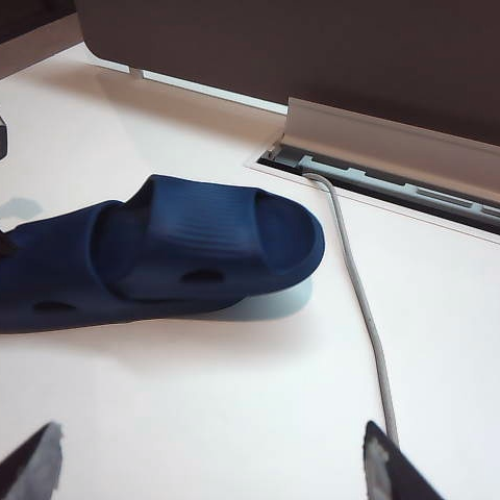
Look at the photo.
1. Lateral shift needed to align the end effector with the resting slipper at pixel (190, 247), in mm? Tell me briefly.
Roughly 51 millimeters left for the resting slipper at pixel (190, 247).
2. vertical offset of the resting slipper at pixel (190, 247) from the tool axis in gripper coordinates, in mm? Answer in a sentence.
For the arm to point straight at the resting slipper at pixel (190, 247), its up/down shift in gripper coordinates is 117 millimeters down.
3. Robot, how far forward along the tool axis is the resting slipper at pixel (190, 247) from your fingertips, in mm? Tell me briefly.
262 millimeters ahead.
